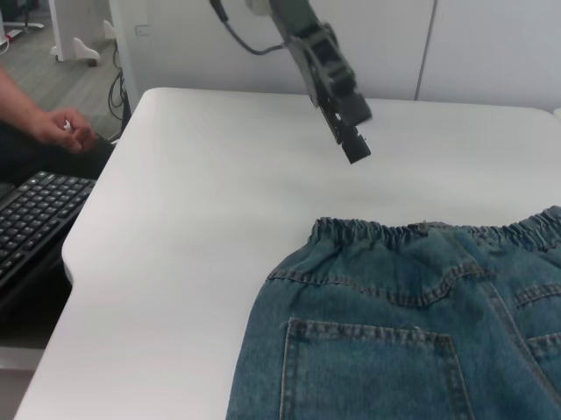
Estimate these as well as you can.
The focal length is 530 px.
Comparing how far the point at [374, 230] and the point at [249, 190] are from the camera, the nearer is the point at [374, 230].
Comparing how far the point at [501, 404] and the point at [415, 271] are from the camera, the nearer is the point at [501, 404].
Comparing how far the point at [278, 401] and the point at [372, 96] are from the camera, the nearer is the point at [278, 401].
